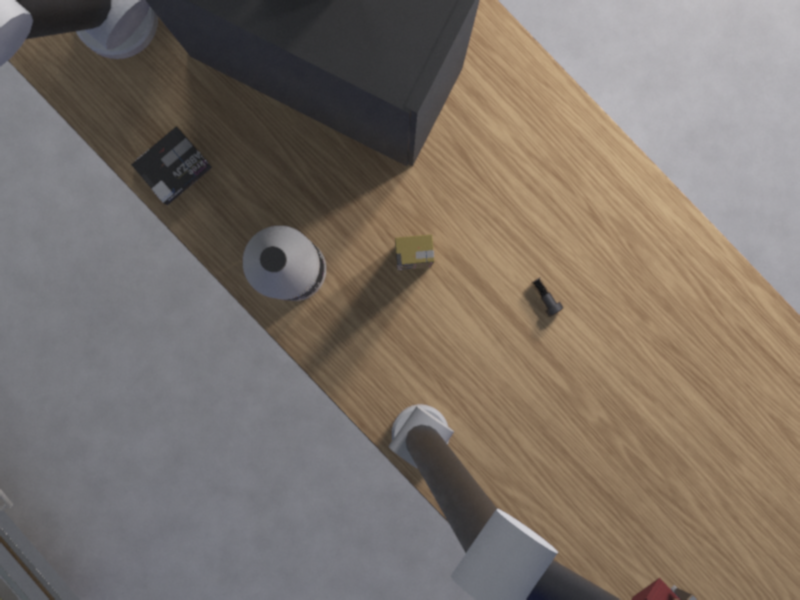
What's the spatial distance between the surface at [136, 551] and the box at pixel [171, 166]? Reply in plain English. Around 123 centimeters.
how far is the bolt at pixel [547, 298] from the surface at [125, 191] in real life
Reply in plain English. My estimate is 127 centimeters.
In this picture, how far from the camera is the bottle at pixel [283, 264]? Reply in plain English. 149 centimeters from the camera.
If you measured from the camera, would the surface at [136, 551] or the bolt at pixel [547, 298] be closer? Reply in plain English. The nearer one is the bolt at pixel [547, 298].
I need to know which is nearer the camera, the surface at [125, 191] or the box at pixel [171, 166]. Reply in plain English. I'd say the box at pixel [171, 166].
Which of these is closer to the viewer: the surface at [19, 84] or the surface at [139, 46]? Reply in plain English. The closer one is the surface at [139, 46].
